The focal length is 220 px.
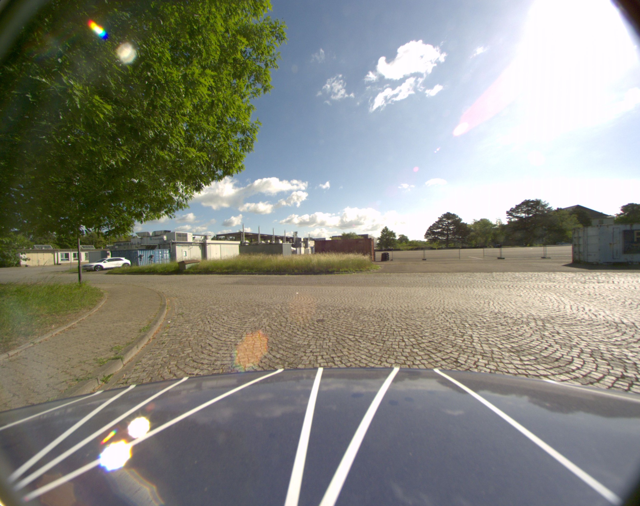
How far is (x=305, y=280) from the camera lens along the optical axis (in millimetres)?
12467

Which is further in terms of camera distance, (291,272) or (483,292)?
(291,272)

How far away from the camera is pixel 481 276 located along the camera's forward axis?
1177 cm

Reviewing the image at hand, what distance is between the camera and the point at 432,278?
11.7m

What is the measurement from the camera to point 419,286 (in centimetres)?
927

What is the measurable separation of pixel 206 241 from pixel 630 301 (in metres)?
48.1

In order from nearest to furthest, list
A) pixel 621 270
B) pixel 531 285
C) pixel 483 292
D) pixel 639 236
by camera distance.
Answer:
pixel 483 292 → pixel 531 285 → pixel 621 270 → pixel 639 236

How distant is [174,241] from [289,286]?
35.3 meters

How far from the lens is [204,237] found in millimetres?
50916

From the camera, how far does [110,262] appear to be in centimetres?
2903

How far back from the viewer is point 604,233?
1435 cm

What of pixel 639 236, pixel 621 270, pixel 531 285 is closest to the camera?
pixel 531 285

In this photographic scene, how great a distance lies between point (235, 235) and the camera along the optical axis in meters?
61.8

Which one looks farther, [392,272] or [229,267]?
[229,267]

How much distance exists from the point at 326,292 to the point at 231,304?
11.4ft

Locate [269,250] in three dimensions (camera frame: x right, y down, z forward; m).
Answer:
(-6.10, -0.63, 26.44)

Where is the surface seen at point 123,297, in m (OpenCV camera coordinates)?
(-7.91, 1.68, 9.00)

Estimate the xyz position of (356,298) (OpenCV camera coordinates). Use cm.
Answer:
(119, 143, 755)

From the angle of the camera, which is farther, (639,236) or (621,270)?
(639,236)

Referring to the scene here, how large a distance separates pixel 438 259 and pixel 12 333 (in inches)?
1121

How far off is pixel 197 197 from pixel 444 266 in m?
16.9

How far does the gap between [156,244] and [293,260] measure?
3470 cm

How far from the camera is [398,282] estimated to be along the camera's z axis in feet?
34.6
